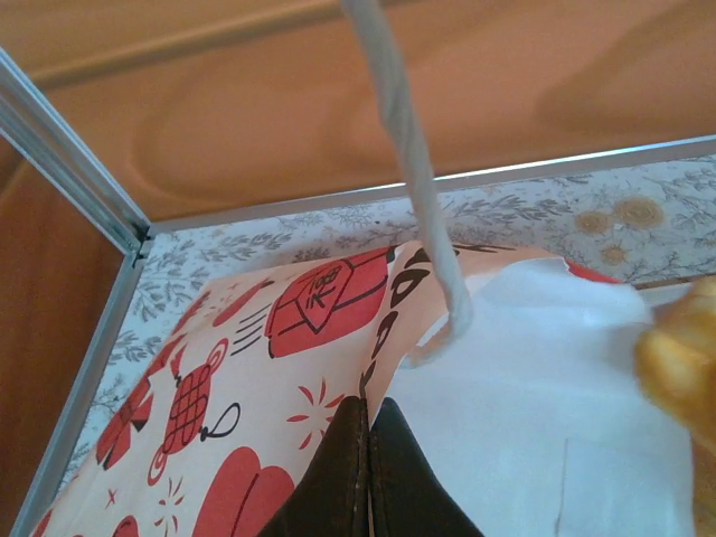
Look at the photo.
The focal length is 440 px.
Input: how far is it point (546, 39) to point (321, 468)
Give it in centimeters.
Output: That's roughly 42.5 cm.
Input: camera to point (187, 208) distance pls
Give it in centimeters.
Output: Maybe 54.5 cm.
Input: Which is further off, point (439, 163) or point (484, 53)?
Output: Point (439, 163), I'd say.
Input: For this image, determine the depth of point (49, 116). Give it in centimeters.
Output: 43.3 cm or so.
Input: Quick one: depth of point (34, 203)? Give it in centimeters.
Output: The depth is 44.2 cm.
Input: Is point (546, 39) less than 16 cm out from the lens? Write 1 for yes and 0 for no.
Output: 0
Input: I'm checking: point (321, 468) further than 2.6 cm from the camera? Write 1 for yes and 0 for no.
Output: 1
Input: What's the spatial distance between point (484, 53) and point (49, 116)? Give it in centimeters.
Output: approx 42.7 cm
